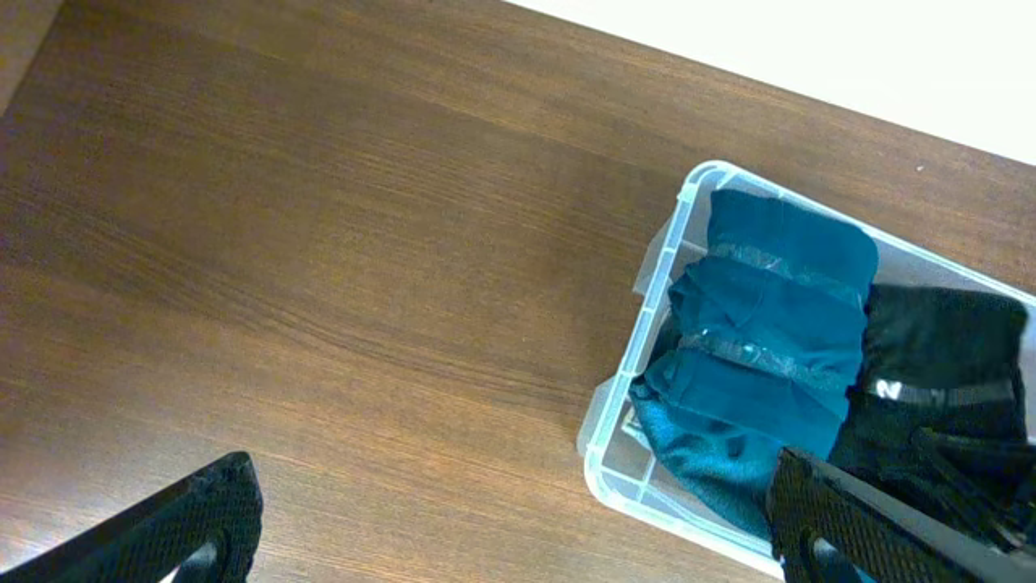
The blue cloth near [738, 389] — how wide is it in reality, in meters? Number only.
0.128
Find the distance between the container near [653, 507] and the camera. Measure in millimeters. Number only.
369
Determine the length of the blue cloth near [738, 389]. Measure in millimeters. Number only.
242
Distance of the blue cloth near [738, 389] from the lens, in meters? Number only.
0.378
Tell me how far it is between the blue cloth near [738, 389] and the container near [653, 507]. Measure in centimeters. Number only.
10.4
